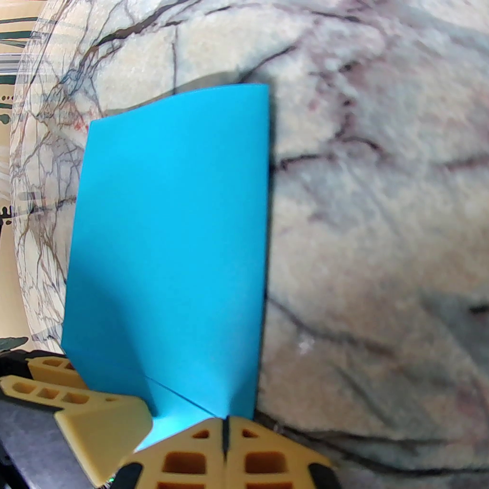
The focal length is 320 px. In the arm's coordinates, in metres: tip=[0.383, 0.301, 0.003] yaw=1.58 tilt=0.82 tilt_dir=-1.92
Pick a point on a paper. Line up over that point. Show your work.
Paper: at (163, 323)
Where the gripper would land: (236, 406)
Offset right in the picture ≈ -0.028 m
Offset up in the picture ≈ 0.020 m
Picture right, in the arm's axes = (cos(yaw), sin(yaw)) = (cos(1.58), sin(1.58)) = (-0.009, 1.000)
Picture up, in the arm's axes = (-sin(yaw), cos(yaw)) = (-1.000, -0.009)
Move = offset right × picture right + offset up × picture up = -0.028 × (-0.009, 1.000) + 0.020 × (-1.000, -0.009) = (-0.020, -0.028) m
Goal = tip + move = (0.383, 0.301) + (-0.020, -0.028) = (0.363, 0.273) m
Length of the move = √((-0.020)² + (-0.028)²) = 0.034 m
Lined up already (within 0.02 m)? 0.034 ≥ 0.02, so no
